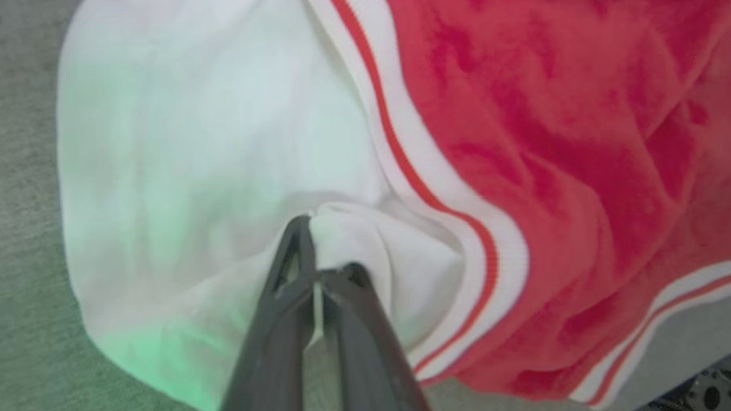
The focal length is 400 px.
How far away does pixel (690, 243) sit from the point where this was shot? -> Relative to the camera, pixel (690, 243) sits at a depth of 18.0 centimeters.
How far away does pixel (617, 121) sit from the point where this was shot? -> Relative to the camera, pixel (617, 121) sits at a depth of 15.2 centimeters.
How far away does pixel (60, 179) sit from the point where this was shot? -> Relative to the camera, pixel (60, 179) sits at a depth of 9.7 centimeters.
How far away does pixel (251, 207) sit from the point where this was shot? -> Relative to the camera, pixel (251, 207) sits at a depth of 11.4 centimeters.
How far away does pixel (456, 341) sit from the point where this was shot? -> Relative to the camera, pixel (456, 341) sits at a depth of 12.2 centimeters.
